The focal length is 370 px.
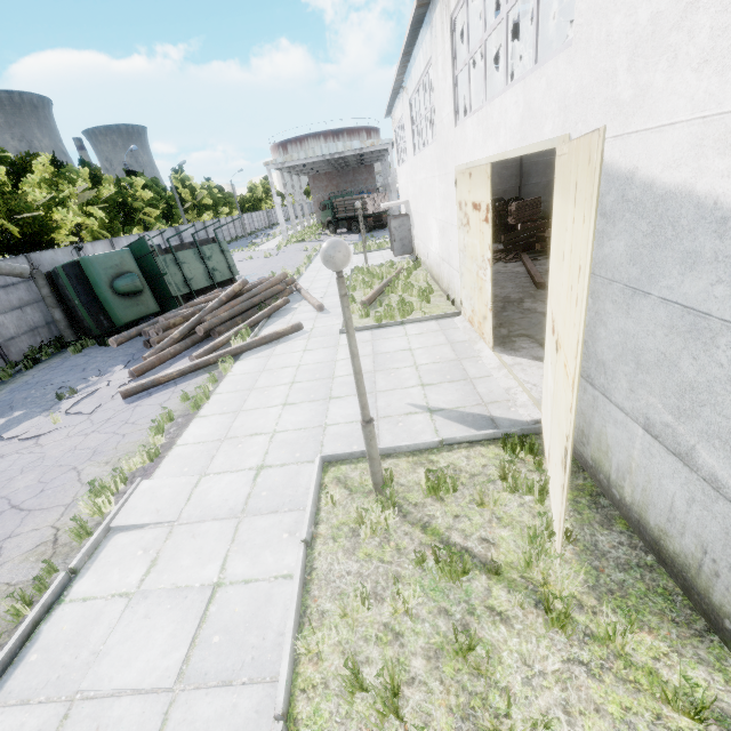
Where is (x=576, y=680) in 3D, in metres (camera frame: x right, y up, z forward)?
(1.73, -2.58, 3.00)

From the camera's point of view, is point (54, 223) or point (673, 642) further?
point (54, 223)

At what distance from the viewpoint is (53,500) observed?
244 inches

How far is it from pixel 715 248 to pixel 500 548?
11.2 ft

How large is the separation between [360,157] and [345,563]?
45685 millimetres

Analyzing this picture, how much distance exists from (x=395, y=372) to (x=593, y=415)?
4463mm

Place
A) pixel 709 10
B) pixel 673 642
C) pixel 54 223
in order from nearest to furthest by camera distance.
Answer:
pixel 709 10 → pixel 673 642 → pixel 54 223

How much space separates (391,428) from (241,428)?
3.05 m

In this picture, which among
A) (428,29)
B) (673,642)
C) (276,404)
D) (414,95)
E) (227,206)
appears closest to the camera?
(673,642)

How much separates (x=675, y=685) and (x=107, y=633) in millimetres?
5366

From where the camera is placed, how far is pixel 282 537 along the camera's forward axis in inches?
187

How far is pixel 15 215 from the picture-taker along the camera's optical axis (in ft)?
55.2

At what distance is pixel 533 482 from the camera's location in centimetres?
462

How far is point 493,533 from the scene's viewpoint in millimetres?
4320

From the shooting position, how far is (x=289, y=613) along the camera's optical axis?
3.71 meters

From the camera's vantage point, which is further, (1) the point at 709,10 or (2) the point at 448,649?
(2) the point at 448,649

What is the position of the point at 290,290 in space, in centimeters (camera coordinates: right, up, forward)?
(-354, 354, 1728)

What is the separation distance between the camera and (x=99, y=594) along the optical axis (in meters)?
4.42

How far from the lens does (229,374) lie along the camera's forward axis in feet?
32.7

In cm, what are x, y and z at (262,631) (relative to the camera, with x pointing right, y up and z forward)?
(-106, -272, 374)

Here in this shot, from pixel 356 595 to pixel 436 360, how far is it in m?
5.78

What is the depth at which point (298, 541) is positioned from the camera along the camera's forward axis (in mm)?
4652

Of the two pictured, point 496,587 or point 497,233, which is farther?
point 497,233
